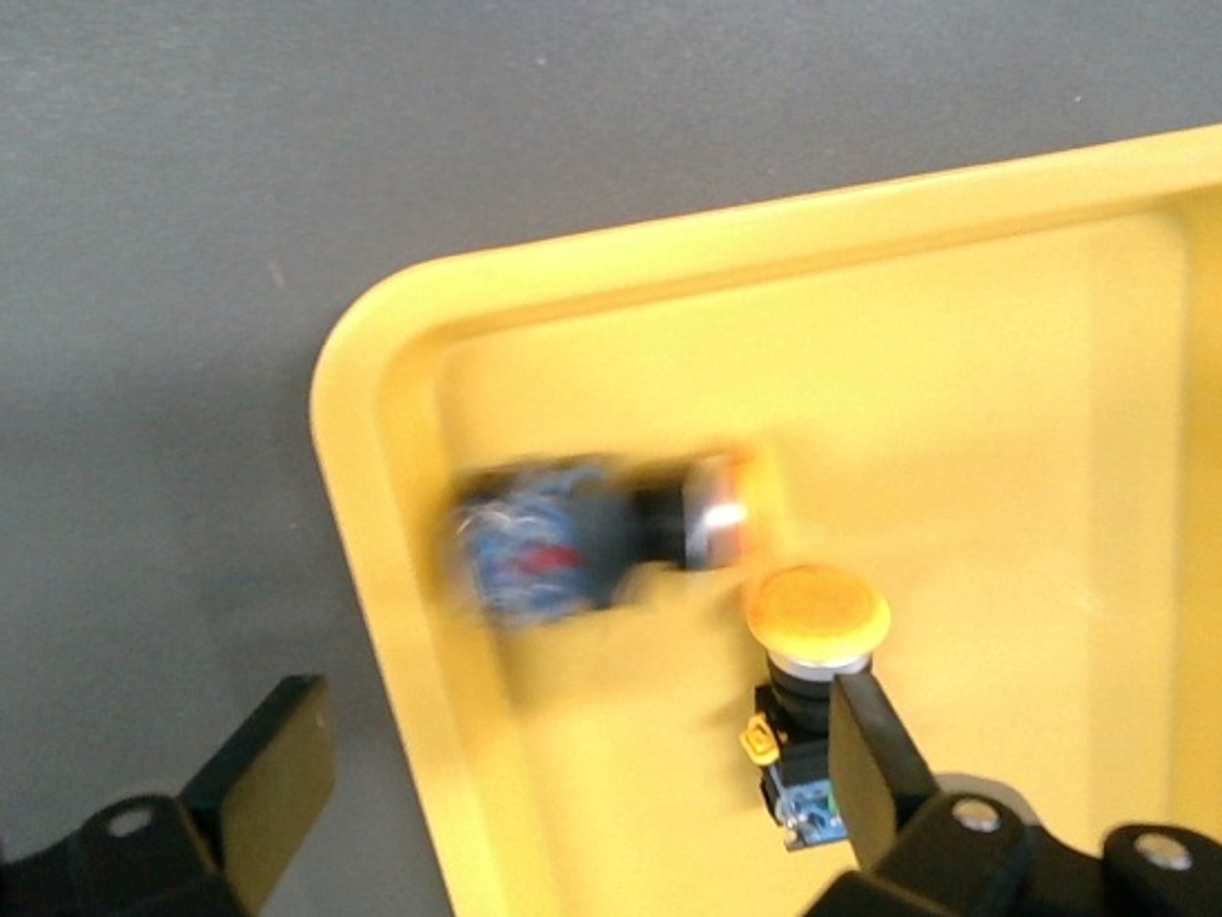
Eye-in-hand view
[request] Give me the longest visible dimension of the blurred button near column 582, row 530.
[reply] Approximately 7.7 cm.
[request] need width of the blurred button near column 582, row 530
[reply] Approximately 4.2 cm.
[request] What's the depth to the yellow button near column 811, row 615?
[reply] Approximately 23.4 cm.
